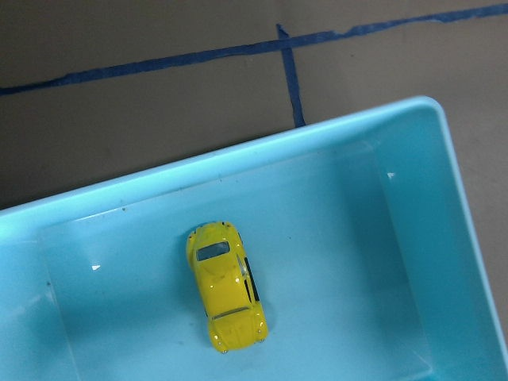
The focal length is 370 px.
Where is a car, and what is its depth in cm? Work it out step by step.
Location: (217, 259)
Opposite edges: (208, 224), (243, 347)
Span in the image = √((243 − 208)² + (347 − 224)²) = 128 px
Physical span ≈ 10.4 cm
Depth = focal length × physical span / span in the image = 370 × 10.4 / 128 = 30.1 cm
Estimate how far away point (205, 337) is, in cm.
32.2
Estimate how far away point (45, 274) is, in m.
0.315
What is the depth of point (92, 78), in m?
0.324
